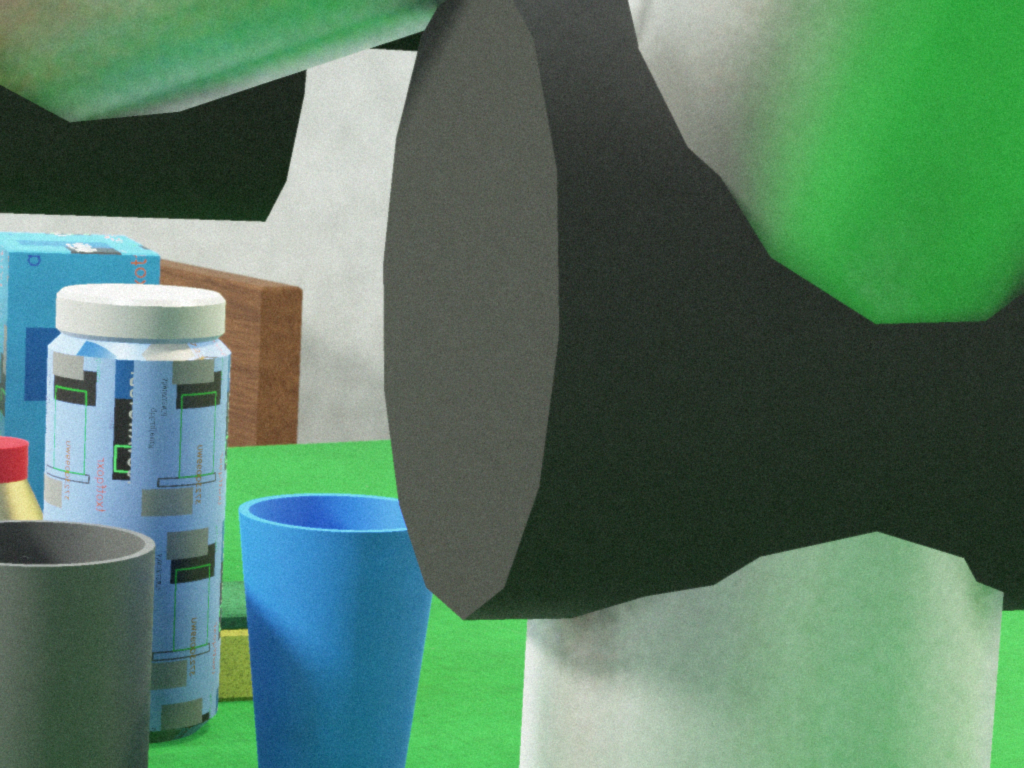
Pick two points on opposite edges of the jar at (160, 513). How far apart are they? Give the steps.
Real span ≈ 6.1 cm
Endpoints: (44, 510), (224, 516)
Span in pixels = √((224 - 44)² + (516 - 510)²) = 180 px
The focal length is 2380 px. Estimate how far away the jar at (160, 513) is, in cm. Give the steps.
Depth = focal length · real span / span in pixels = 2380 · 6.1 / 180 = 80.7 cm
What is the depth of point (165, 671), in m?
0.812
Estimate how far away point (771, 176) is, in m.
0.323
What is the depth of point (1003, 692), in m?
0.952
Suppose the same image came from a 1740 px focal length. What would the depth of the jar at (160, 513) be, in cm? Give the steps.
Depth = focal length · real span / span in pixels = 1740 · 6.1 / 180 = 59.0 cm
